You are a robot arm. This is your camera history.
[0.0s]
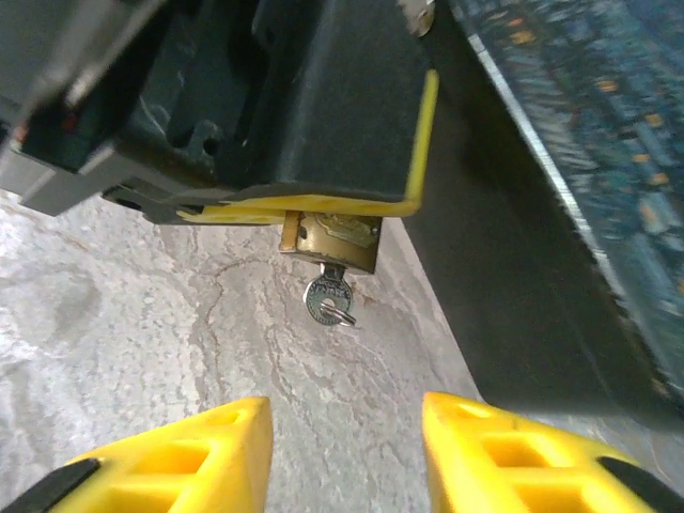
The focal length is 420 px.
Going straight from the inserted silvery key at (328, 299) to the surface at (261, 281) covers 49mm.
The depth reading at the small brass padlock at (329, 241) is 114mm.
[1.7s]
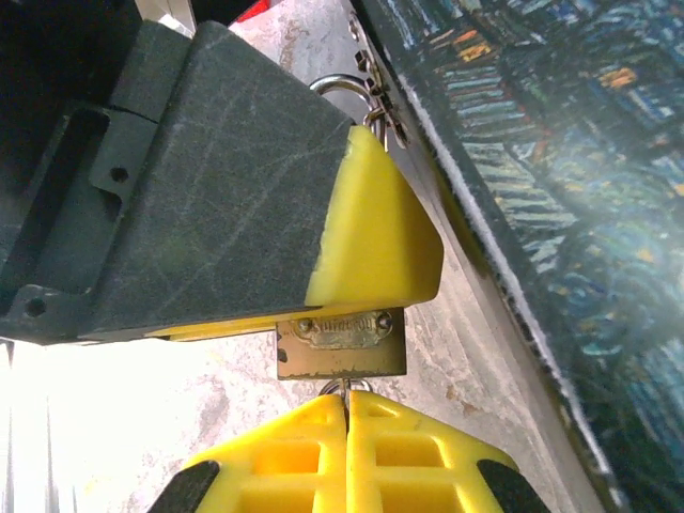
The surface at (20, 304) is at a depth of 65mm.
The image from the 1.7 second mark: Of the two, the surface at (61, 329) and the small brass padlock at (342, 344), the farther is the small brass padlock at (342, 344).
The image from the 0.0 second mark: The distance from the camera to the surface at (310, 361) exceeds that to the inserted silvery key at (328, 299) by 33mm.
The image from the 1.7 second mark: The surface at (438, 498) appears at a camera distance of 59mm.
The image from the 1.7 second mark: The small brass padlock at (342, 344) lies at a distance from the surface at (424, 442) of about 29mm.
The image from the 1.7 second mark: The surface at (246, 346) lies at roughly 185mm from the camera.
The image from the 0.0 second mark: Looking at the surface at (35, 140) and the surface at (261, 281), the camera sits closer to the surface at (35, 140).
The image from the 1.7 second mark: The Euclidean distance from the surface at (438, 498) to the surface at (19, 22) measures 91mm.
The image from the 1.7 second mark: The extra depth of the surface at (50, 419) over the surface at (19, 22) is 159mm.
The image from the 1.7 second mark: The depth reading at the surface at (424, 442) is 71mm.
